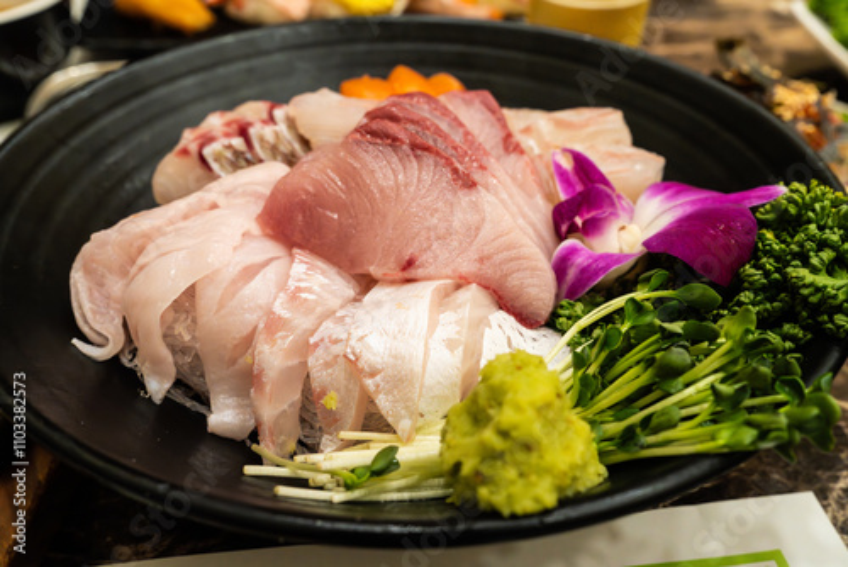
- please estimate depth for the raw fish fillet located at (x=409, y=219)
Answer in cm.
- That's 25.5cm.
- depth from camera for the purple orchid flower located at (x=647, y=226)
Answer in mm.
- Somewhere near 272mm.
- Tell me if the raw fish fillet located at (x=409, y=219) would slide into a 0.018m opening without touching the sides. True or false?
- False.
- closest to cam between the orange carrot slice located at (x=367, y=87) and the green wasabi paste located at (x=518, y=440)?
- The green wasabi paste.
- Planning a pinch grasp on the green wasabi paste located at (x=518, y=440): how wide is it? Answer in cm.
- Somewhere near 3.3cm.
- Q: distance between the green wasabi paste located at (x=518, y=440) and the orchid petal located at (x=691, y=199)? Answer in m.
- roughly 0.102m
